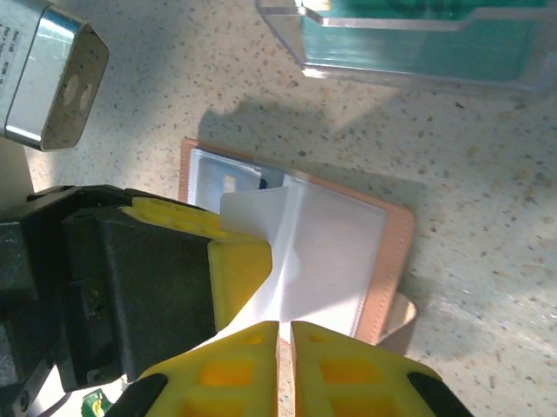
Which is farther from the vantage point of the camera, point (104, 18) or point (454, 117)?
point (104, 18)

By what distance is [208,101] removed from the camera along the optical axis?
21.6cm

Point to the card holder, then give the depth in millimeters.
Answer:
(396, 247), 153 millimeters

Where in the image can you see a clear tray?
[291, 36]

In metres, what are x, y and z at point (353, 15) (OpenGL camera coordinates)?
(0.029, 0.077, -0.131)

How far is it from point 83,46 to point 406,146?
132 millimetres

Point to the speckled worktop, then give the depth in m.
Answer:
(487, 175), 0.139 m

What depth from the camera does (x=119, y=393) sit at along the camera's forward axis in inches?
13.75

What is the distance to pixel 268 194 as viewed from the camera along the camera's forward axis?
0.554 feet

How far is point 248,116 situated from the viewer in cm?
20.1

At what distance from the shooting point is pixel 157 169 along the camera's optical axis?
0.844ft

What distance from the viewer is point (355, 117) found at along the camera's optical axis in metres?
0.165

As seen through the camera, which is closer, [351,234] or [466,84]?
[466,84]

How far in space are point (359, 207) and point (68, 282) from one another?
126 mm

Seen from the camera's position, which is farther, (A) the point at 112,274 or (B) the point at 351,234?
(B) the point at 351,234

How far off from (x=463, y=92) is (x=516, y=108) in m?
0.020

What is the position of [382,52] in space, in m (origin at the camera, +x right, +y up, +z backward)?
(0.043, 0.068, -0.143)

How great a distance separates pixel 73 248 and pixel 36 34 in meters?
0.067

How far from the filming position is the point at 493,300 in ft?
0.480

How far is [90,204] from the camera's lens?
14.1cm
